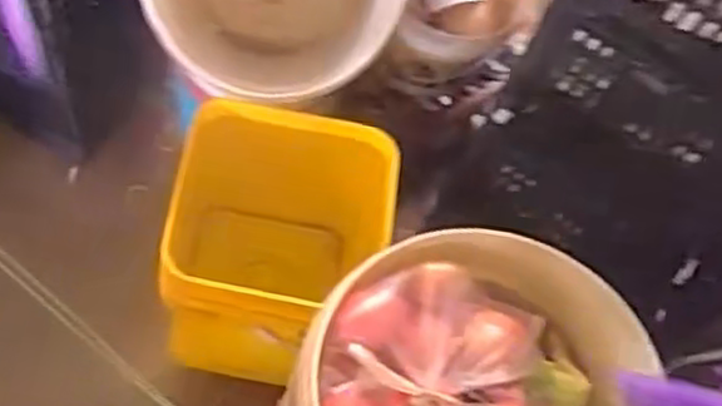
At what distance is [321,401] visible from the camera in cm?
72.1

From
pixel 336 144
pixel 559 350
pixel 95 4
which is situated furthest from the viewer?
pixel 95 4

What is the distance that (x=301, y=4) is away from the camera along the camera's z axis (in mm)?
1266

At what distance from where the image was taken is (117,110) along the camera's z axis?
54.12 inches

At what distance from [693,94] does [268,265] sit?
62.0 centimetres

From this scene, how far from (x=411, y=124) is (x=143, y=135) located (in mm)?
441

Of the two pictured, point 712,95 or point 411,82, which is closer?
point 712,95

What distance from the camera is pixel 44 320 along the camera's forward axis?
4.285 ft

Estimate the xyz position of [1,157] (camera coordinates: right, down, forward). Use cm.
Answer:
(-59.8, -7.7, 138.3)

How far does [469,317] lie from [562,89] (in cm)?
35.1

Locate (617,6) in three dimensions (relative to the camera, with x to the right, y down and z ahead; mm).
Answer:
(241, -186, 858)

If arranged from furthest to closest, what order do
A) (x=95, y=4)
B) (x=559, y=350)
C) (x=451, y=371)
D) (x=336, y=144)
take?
(x=95, y=4) → (x=336, y=144) → (x=559, y=350) → (x=451, y=371)

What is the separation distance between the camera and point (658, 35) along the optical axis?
85.7cm

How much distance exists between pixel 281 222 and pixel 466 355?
58.3 centimetres

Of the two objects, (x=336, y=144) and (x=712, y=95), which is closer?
(x=712, y=95)

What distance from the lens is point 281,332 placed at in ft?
3.482

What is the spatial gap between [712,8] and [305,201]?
1.973 feet

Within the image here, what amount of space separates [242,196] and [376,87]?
1.034 feet

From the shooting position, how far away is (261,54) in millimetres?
1279

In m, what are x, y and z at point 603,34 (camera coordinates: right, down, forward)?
(0.235, -0.164, 0.881)

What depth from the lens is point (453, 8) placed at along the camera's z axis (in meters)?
1.322

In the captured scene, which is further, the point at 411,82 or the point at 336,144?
the point at 411,82

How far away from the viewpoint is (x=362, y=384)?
0.724m
